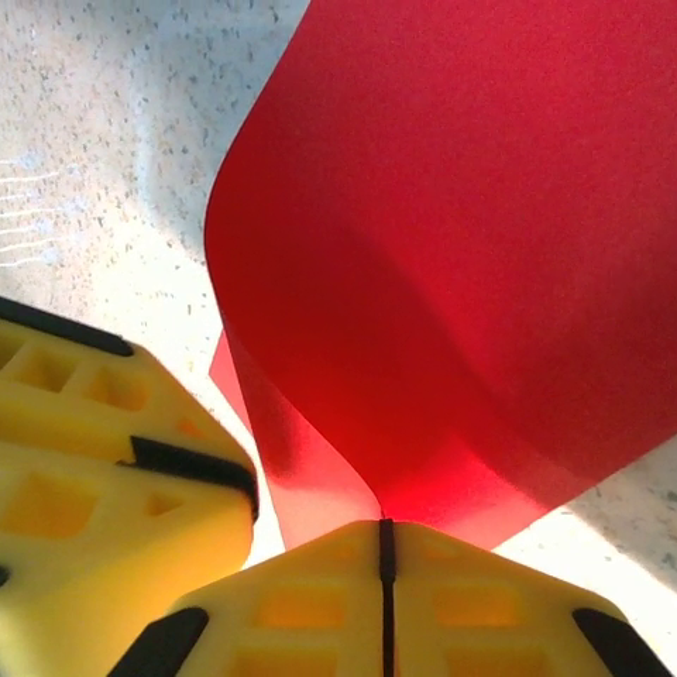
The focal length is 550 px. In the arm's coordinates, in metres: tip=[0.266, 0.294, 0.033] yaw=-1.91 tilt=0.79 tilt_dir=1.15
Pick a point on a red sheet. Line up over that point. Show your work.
Red sheet: pixel (516, 233)
Spot straight below the gripper: (478, 482)
Error right in the image ~ 0.005 m
Error up in the image ~ 0.049 m
Image right, in the arm's axes = (cos(yaw), sin(yaw)) = (cos(-1.91), sin(-1.91)) = (-0.333, -0.943)
Image up, in the arm's axes = (-sin(yaw), cos(yaw)) = (0.943, -0.333)
Move = error right * image right + error up * image up = 0.005 * (-0.333, -0.943) + 0.049 * (0.943, -0.333) = (0.045, -0.021) m
Target = tip + move = (0.266, 0.294) + (0.045, -0.021) = (0.311, 0.273) m
Length of the move = sqrt(0.045**2 + (-0.021)**2) = 0.050 m
Lined up already (within 0.02 m)? 0.050 >= 0.02, so no
